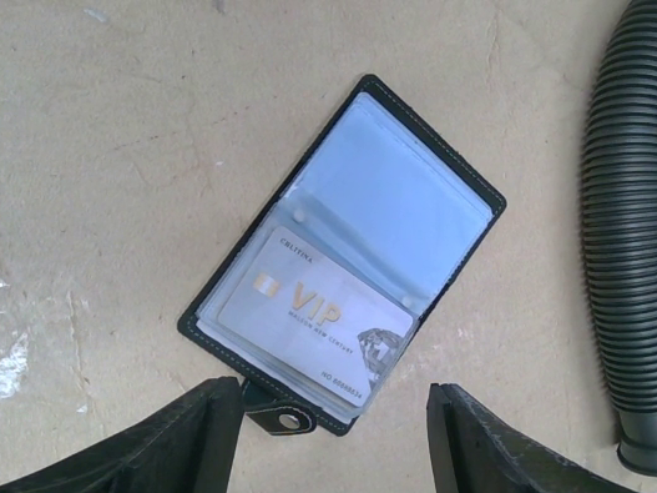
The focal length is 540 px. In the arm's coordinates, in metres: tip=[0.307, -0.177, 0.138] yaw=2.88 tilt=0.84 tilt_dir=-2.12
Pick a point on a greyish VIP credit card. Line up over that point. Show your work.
Greyish VIP credit card: pixel (303, 308)
Spot straight below the gripper: (270, 342)
Error right in the picture ≈ 0.016 m
Error up in the picture ≈ 0.016 m
Picture right, in the arm's axes = (cos(yaw), sin(yaw)) = (cos(2.88), sin(2.88)) = (-0.966, 0.259)
Picture up, in the arm's axes = (-sin(yaw), cos(yaw)) = (-0.259, -0.966)
Move = error right × picture right + error up × picture up = 0.016 × (-0.966, 0.259) + 0.016 × (-0.259, -0.966) = (-0.020, -0.011) m
Target = tip + move = (0.307, -0.177) + (-0.020, -0.011) = (0.287, -0.188) m
Length of the move = √((-0.020)² + (-0.011)²) = 0.023 m
Lined up before moving (within 0.02 m)? 0.023 ≥ 0.02, so no
